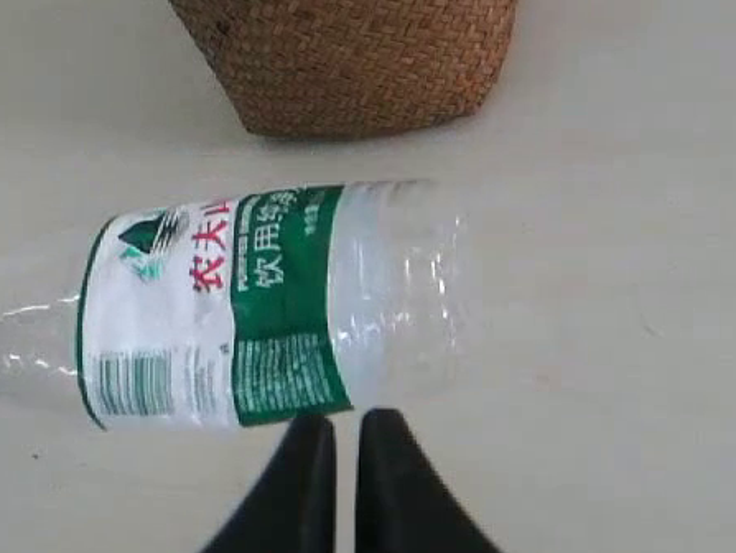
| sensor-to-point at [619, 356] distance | 14 in |
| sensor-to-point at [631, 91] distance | 18 in |
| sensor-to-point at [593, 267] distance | 15 in |
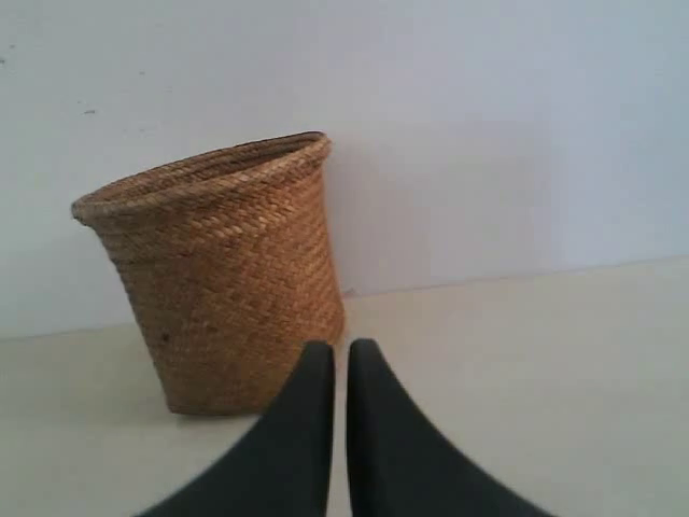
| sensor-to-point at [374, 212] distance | 26 in |
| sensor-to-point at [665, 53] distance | 20 in |
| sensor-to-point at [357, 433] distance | 3 in |
